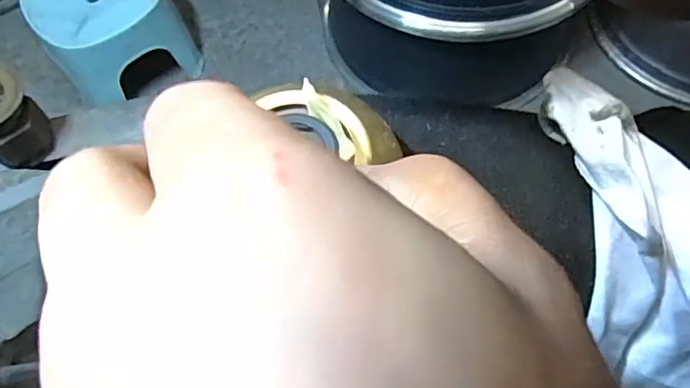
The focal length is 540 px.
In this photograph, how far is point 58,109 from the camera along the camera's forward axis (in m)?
1.022

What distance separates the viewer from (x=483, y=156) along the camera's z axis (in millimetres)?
211

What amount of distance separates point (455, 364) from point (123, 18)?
3.092ft

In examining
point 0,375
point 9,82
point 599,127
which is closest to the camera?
point 599,127

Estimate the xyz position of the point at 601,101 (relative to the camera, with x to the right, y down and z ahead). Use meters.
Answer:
(0.107, -0.039, 0.224)

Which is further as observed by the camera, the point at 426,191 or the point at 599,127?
the point at 599,127

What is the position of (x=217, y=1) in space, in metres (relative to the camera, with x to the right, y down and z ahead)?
(-0.262, -0.397, 1.114)

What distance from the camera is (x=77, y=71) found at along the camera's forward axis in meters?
0.890

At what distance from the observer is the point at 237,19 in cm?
111.1

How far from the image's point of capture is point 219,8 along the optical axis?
110.8 cm

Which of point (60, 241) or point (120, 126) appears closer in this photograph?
point (60, 241)

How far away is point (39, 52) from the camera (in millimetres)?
1048

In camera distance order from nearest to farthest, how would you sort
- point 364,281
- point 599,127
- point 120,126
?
point 364,281, point 599,127, point 120,126

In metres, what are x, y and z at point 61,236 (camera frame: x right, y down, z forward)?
(-0.047, 0.007, 0.091)

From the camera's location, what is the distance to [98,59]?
881 mm

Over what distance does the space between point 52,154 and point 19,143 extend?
0.046 m

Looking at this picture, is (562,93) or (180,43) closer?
(562,93)

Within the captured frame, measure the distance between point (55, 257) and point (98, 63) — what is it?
0.901 meters

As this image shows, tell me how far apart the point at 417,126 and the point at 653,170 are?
0.459ft

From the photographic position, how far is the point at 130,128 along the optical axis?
2.295 feet

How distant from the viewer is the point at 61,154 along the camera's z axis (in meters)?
0.671

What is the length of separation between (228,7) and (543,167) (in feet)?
3.336

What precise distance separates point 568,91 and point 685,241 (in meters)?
0.092
